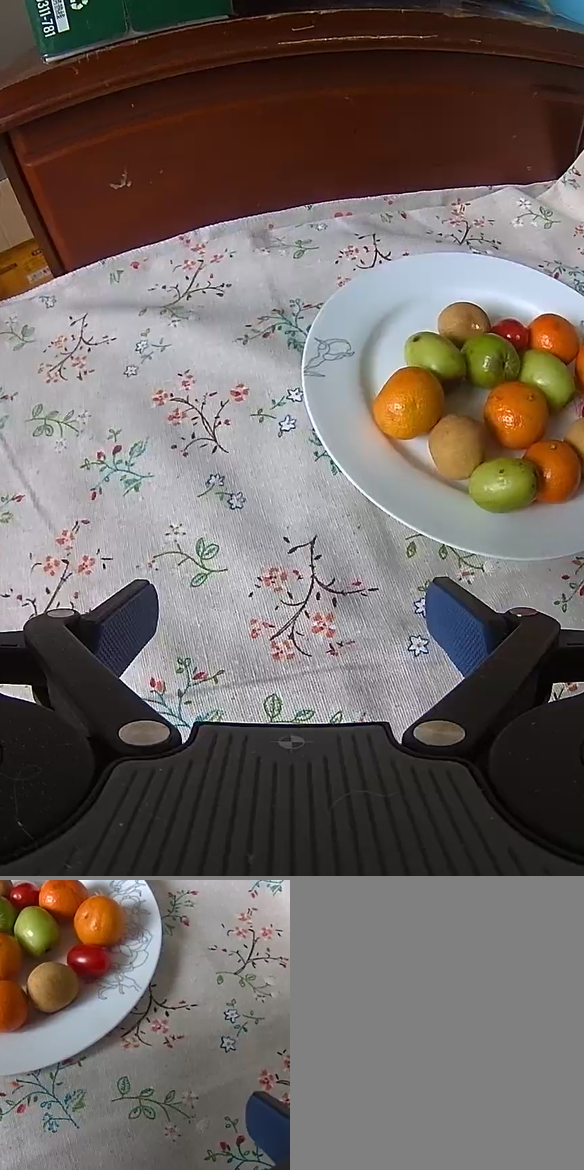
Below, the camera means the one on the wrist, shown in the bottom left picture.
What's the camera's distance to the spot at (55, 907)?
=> 23.9 cm
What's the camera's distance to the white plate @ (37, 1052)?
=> 20.7 cm
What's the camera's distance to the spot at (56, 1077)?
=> 20.8 cm
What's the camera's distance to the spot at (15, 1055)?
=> 20.5 cm
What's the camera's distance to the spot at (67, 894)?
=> 23.9 cm
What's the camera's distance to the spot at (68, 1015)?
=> 22.1 cm
